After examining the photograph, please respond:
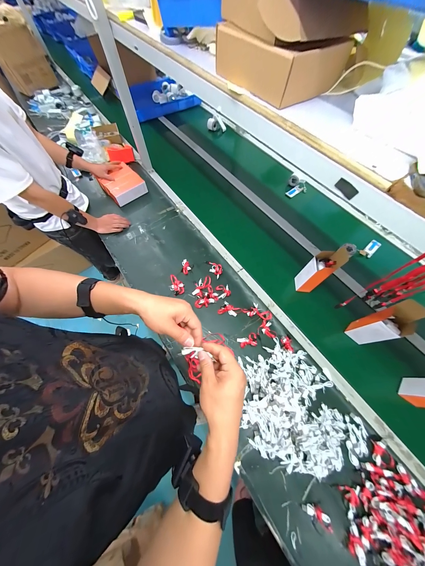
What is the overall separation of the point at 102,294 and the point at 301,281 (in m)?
0.672

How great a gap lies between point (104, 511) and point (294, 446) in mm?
539

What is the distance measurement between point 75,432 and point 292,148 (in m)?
0.543

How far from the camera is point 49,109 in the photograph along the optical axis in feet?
4.594

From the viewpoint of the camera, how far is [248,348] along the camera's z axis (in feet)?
2.304

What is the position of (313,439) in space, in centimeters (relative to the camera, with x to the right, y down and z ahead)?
(28.1, 43.9, 53.0)

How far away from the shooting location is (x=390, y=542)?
47.4 cm

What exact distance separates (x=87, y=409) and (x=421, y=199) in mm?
507

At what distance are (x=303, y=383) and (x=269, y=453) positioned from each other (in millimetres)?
227

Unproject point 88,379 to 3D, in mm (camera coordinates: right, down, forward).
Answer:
(-163, 127, 249)

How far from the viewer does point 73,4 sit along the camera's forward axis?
2.786 ft

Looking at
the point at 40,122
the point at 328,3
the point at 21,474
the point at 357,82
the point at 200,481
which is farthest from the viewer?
the point at 40,122

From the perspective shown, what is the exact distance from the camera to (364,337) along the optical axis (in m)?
0.651

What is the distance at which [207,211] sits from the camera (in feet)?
4.230

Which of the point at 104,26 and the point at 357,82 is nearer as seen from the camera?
the point at 357,82

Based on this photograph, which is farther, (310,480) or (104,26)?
(104,26)

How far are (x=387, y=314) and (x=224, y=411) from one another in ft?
1.913

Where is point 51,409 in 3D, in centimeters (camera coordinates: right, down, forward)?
(-16.3, 12.8, 19.2)

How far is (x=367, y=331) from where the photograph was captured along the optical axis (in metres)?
0.625

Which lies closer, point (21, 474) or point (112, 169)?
point (21, 474)

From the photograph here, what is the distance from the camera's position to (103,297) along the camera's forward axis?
34.3 cm

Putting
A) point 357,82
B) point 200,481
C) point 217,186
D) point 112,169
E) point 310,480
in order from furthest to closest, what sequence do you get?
point 217,186, point 112,169, point 310,480, point 357,82, point 200,481

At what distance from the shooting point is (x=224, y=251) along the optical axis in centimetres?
88.5
